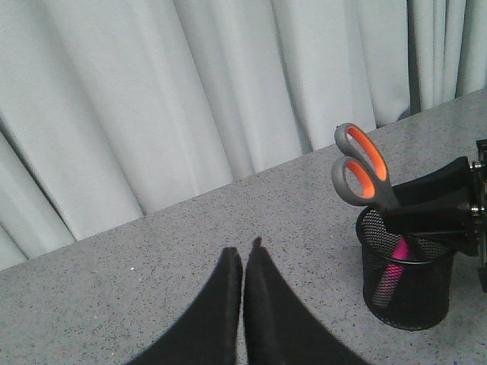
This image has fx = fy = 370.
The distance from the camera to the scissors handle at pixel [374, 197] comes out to 12.3 inches.
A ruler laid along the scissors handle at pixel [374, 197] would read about 2.3 inches.
